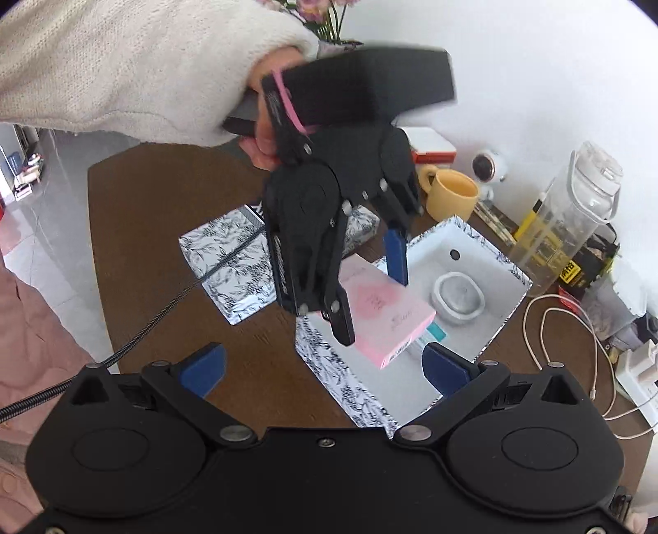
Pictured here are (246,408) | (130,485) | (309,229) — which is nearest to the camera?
(130,485)

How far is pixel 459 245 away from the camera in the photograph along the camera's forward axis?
16.98 inches

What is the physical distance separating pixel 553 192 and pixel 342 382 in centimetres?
41.9

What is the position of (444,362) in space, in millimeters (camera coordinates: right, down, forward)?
(44, 34, 102)

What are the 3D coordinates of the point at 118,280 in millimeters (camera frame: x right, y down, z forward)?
(-331, 17, 414)

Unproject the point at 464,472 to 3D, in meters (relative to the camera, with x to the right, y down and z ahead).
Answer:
(0.025, 0.036, 0.041)

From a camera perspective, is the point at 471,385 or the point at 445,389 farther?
the point at 445,389

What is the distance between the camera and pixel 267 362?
0.362 meters

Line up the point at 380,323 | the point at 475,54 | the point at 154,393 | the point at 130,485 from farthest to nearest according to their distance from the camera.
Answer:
the point at 475,54 → the point at 380,323 → the point at 154,393 → the point at 130,485

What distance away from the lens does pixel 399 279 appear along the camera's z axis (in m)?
0.238

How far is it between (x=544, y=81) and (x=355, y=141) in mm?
556

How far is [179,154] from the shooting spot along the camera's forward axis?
0.645 metres

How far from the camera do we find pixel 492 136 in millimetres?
555

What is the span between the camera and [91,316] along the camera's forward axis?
1.127 metres

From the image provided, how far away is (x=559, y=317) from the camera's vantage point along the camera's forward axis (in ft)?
1.428

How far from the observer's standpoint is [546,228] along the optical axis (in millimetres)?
396

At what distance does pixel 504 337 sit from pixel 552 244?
170 millimetres

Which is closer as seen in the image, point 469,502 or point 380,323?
point 469,502

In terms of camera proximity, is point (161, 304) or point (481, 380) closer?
point (481, 380)

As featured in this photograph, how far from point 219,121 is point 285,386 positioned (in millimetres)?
291

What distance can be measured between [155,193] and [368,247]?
44.1cm

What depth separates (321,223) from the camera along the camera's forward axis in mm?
153

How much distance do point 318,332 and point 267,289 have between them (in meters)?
0.137
